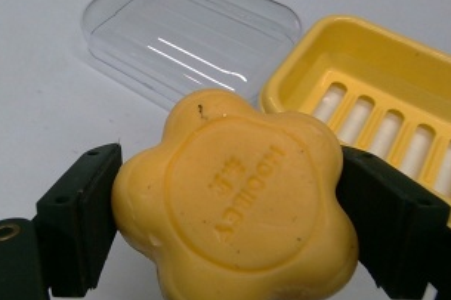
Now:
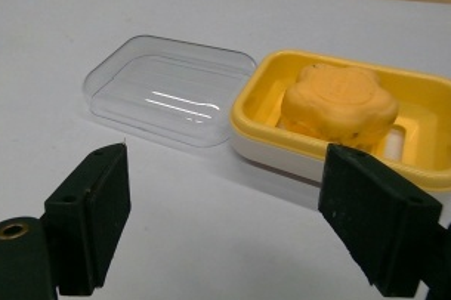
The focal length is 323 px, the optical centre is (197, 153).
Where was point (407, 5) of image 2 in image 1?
out of view
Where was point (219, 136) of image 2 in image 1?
hidden
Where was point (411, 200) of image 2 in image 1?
on the gripper
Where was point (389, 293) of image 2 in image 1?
on the gripper
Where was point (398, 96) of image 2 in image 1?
out of view
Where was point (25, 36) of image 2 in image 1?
out of view
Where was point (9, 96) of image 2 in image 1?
out of view
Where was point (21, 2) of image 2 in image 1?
out of view
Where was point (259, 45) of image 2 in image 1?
out of view
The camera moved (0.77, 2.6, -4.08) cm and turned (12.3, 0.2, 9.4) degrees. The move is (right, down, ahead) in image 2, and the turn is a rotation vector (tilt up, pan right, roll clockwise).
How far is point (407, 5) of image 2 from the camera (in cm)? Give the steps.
In image 1: out of view, so can't triangulate
Depth ≈ 34.4 cm
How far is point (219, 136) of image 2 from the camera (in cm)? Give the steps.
In image 1: hidden, so can't triangulate
Depth ≈ 23.4 cm
